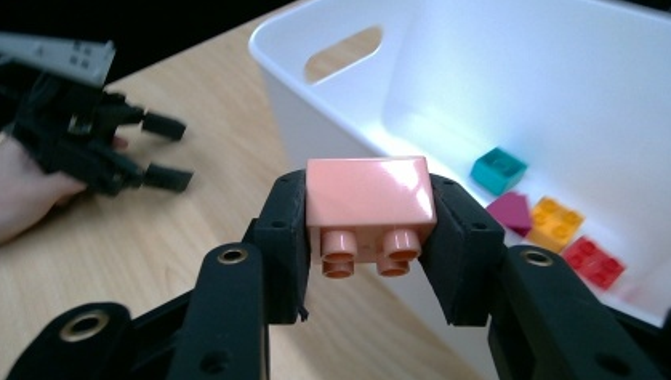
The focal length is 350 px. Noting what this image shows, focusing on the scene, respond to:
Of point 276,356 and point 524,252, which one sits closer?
point 524,252

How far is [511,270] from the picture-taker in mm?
68

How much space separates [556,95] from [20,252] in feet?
1.52

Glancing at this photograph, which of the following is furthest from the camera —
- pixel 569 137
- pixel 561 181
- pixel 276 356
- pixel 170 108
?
pixel 170 108

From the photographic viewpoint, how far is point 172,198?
33.4cm

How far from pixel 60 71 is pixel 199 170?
0.14 m

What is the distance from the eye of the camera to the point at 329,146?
18.4 cm

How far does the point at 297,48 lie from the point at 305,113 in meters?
0.09

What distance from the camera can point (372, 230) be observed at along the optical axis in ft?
0.30

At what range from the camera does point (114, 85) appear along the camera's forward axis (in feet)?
1.54

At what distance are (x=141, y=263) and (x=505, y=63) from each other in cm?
33.6

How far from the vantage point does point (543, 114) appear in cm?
26.6

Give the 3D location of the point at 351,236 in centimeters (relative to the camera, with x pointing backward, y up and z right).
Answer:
(-9.1, -1.2, 0.4)

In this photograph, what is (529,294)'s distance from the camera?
60mm

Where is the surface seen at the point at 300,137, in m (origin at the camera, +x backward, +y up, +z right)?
(-0.214, 0.033, -0.022)

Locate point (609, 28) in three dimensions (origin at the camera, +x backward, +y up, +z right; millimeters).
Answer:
(-208, 98, 165)

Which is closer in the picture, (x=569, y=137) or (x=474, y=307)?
(x=474, y=307)

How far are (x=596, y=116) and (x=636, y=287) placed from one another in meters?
0.12

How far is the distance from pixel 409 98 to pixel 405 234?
0.28m

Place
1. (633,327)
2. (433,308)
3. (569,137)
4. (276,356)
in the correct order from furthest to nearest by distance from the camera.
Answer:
(569,137), (276,356), (433,308), (633,327)

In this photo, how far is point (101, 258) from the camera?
0.974ft

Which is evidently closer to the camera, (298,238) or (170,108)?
(298,238)

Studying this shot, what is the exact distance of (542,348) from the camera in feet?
0.18
